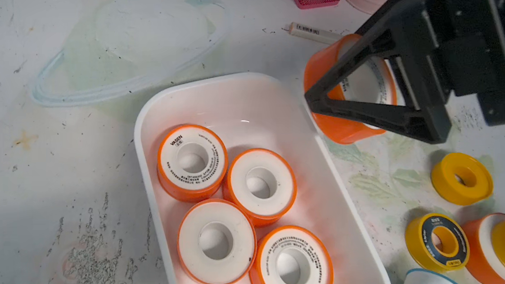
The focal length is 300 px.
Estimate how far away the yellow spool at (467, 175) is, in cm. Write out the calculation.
Real size ~ 6.1 cm
Edges: (444, 198), (481, 163)
Size in pixels = sqrt((481 - 444)**2 + (198 - 163)**2) = 51 px
Depth = focal length * real size / size in pixels = 300 * 6.1 / 51 = 35.9 cm
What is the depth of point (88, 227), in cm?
28.9
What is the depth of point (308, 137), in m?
0.29
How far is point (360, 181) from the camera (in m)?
0.34
